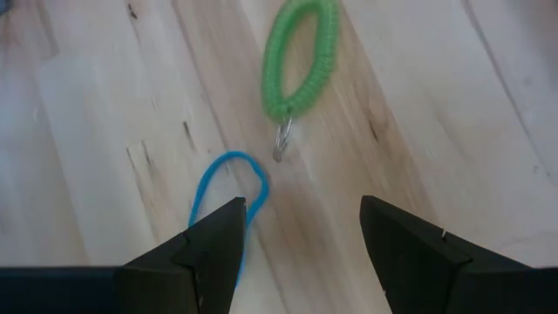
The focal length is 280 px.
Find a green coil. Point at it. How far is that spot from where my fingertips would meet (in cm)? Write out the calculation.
Where the fingertips would meet: pixel (307, 209), depth ≈ 11.0 cm
Green coil: pixel (283, 107), depth ≈ 13.2 cm
Ahead = object depth − fingertip depth = 13.2 − 11.0 = 2.2 cm
Right of the fingertips ≈ -0.9 cm
Down from the fingertips ≈ -4.3 cm
Total distance = √(ahead² + right² + down²) = √(2.2² + (-0.9)² + (-4.3)²) = 4.9 cm
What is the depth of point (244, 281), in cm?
13.4
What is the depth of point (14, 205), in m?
0.167
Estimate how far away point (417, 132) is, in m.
0.120
